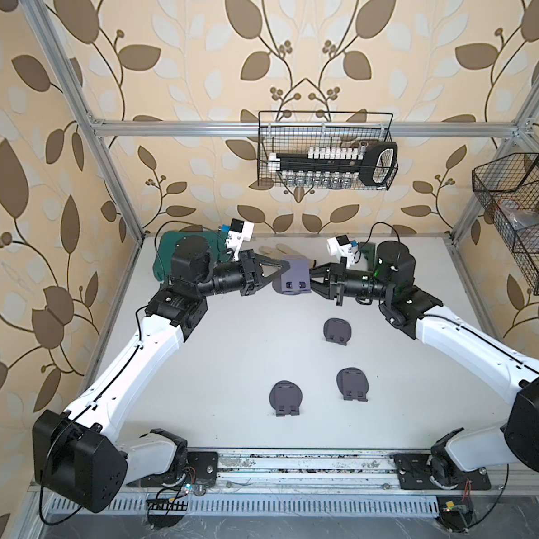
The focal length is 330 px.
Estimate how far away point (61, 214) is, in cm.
84.1
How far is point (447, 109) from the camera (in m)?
0.901
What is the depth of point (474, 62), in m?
0.816
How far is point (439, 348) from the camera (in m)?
0.559
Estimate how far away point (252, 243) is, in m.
1.218
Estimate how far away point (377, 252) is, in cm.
60.8
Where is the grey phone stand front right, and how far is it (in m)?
(352, 382), 0.880 m
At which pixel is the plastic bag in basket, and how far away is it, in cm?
(535, 232), 71.3 cm
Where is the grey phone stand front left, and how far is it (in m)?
(285, 397), 0.855 m
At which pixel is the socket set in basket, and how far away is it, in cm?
(373, 163), 85.1 cm
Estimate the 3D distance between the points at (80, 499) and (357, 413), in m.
0.626
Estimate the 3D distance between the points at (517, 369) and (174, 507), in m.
0.738
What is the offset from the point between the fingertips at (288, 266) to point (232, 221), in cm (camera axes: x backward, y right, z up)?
0.8, -11.1, 8.9
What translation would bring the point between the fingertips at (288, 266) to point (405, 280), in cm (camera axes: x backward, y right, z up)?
6.0, 21.1, -2.6
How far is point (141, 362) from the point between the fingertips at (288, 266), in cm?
32.3
